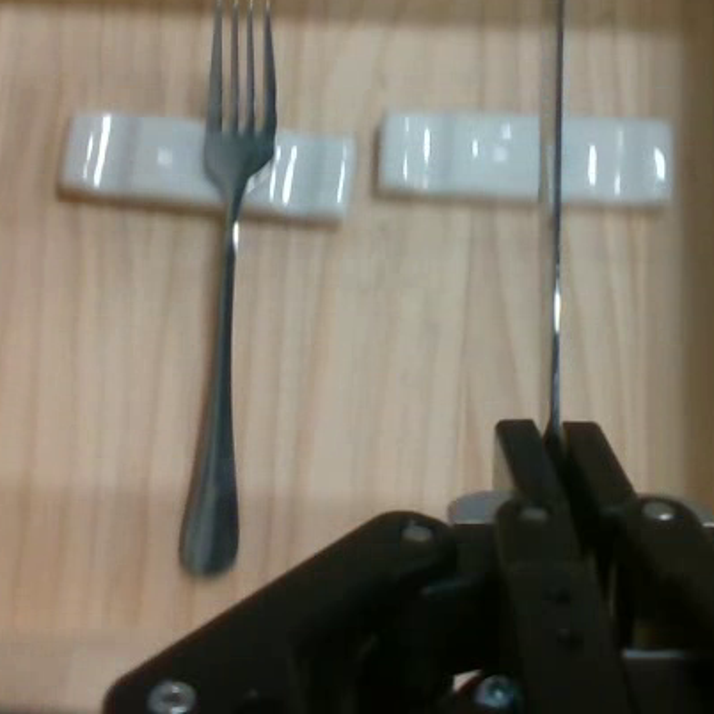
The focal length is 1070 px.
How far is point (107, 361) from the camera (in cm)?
41.2
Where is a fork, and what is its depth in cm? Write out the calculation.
Pixel: (238, 146)
Edge pixels: (209, 575), (250, 1)
Apparent span = sqrt((250 - 209)^2 + (575 - 1)^2) = 575 px
Physical span: about 22.7 cm
Distance from the camera = focal length * physical span / apparent span = 1070 * 22.7 / 575 = 42.2 cm
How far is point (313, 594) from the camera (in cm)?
11.8
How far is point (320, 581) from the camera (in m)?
0.121
